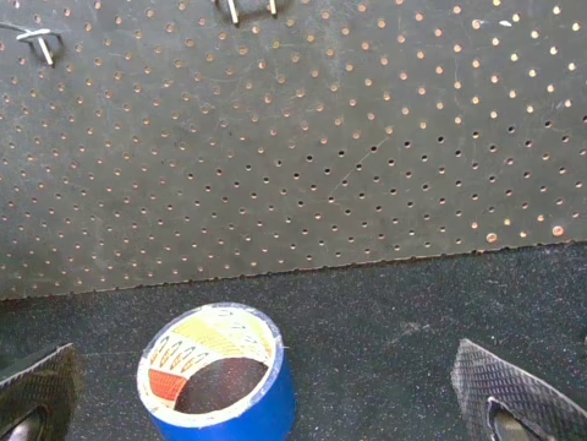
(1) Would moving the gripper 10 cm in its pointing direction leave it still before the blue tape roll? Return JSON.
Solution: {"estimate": false}
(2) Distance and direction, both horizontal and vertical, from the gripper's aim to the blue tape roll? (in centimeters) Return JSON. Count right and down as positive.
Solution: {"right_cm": -0.7, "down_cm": 11.6}
